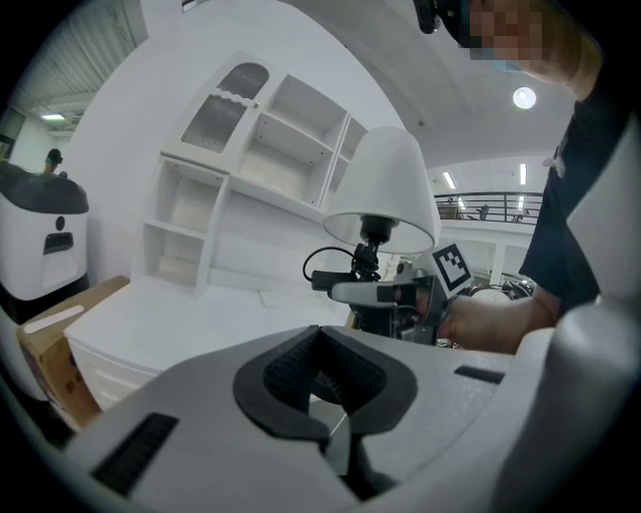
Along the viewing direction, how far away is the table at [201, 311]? 440 mm, roughly.
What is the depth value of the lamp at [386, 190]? Roughly 153 mm from the viewpoint.
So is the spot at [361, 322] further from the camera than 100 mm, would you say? Yep.
